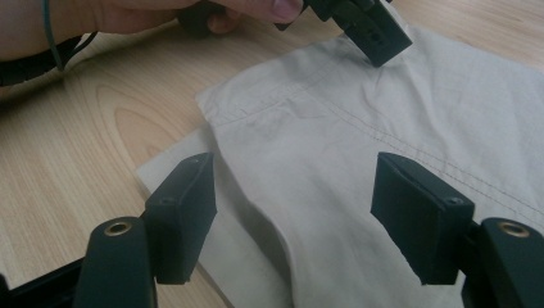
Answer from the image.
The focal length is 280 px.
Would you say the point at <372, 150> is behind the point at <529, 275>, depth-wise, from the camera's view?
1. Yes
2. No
1
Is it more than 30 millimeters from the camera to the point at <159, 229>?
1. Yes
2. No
1
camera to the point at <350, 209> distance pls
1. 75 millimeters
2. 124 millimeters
2
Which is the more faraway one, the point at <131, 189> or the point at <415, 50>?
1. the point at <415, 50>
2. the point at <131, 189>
1
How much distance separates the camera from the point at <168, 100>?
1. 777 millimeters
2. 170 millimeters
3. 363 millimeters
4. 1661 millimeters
2
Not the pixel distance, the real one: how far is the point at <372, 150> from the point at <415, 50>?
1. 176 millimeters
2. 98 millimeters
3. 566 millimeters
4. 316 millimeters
2
